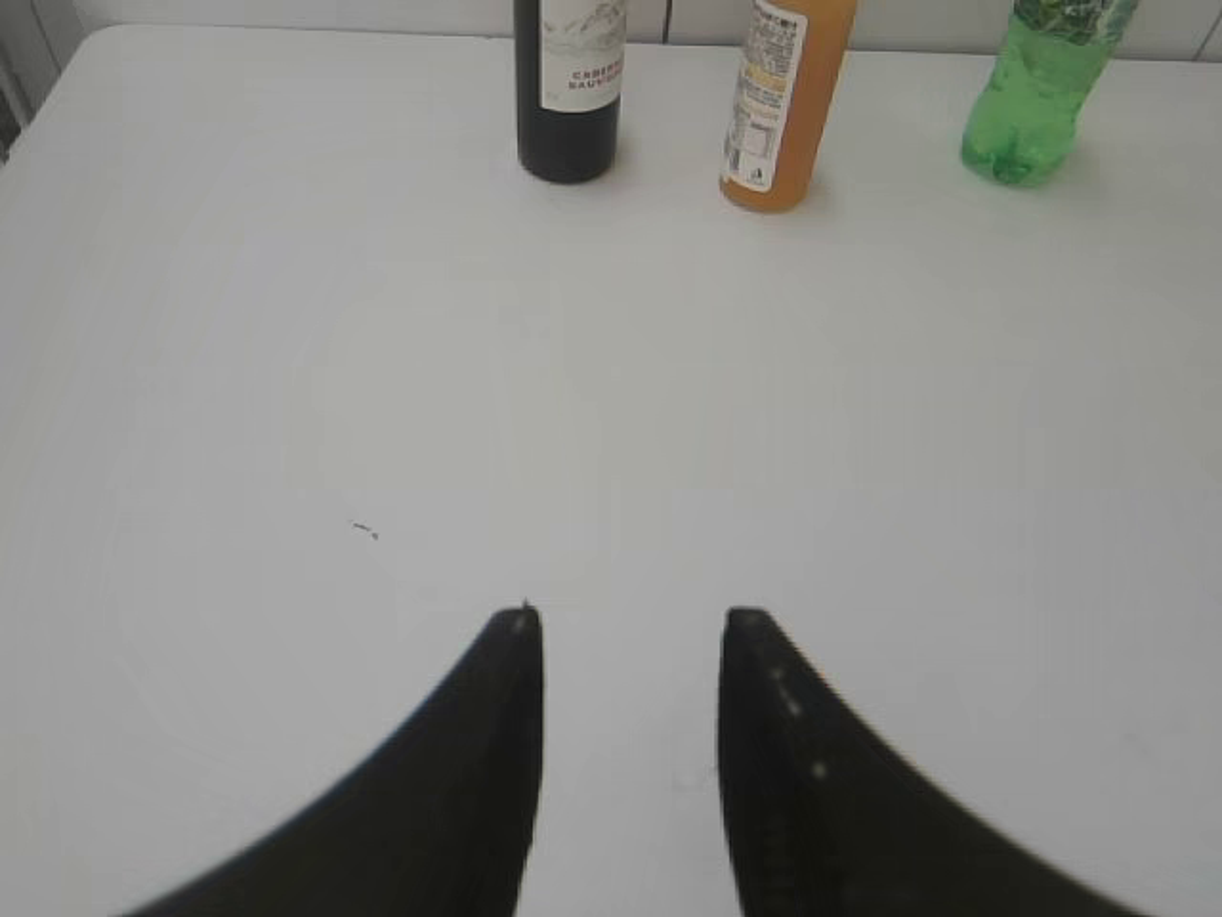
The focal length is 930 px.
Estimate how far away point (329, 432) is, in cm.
40.8
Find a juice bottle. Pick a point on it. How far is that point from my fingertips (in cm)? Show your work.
Where the fingertips would meet: pixel (634, 684), depth ~ 12.0 cm
Juice bottle: pixel (783, 106), depth ~ 47.9 cm
Ahead = object depth - fingertip depth = 47.9 - 12.0 = 35.9 cm
Right of the fingertips ~ 8.2 cm
Down from the fingertips ~ -19.8 cm
Distance = sqrt(ahead**2 + right**2 + down**2) = sqrt(35.9**2 + 8.2**2 + (-19.8)**2) = 41.8 cm
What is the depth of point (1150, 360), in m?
0.477
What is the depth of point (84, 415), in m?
0.402
